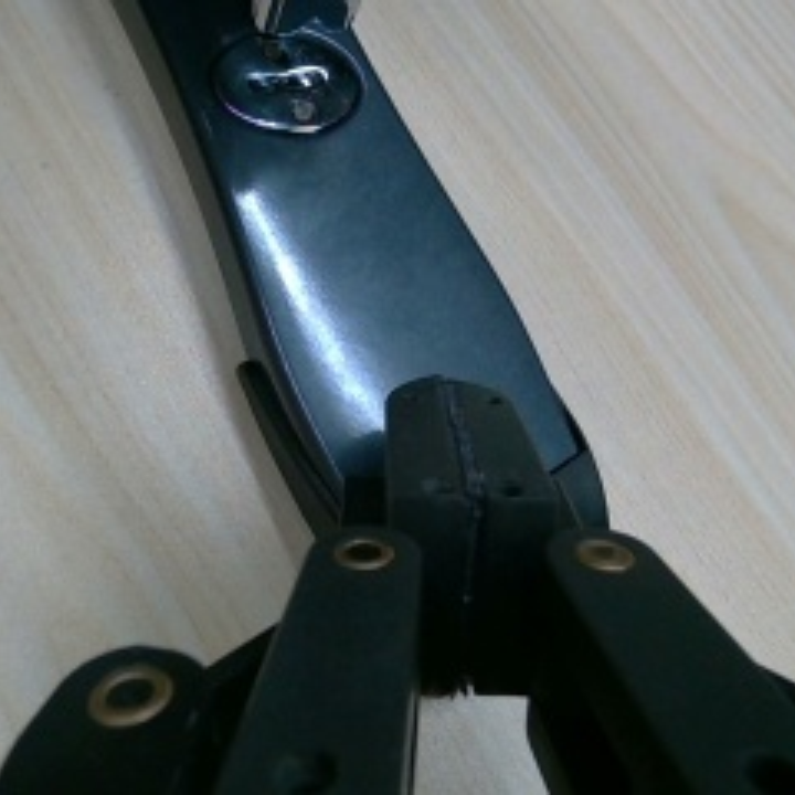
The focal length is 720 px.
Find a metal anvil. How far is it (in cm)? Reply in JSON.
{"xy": [289, 81], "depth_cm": 13.0}
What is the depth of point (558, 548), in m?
0.071
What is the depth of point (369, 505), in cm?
8.9
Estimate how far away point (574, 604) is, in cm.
6.4
